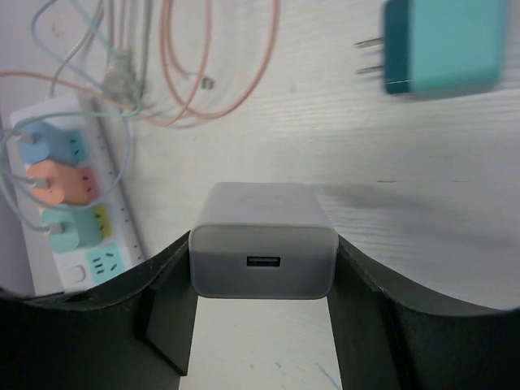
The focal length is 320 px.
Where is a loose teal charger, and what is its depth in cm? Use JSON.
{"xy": [443, 45], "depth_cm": 12.4}
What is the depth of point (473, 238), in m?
0.155
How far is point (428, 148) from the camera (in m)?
0.159
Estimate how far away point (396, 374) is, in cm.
6.8
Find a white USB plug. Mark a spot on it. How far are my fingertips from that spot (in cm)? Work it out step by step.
Where the fingertips would meet: at (263, 238), depth ~ 14.9 cm
White USB plug: at (263, 219), depth ~ 11.2 cm
Forward = object depth - fingertip depth = 11.2 - 14.9 = -3.7 cm
Right of the fingertips ~ 0.0 cm
Down from the fingertips ~ -1.1 cm
Straight-line distance = sqrt(forward**2 + right**2 + down**2) = sqrt((-3.7)**2 + 0.0**2 + (-1.1)**2) = 3.9 cm
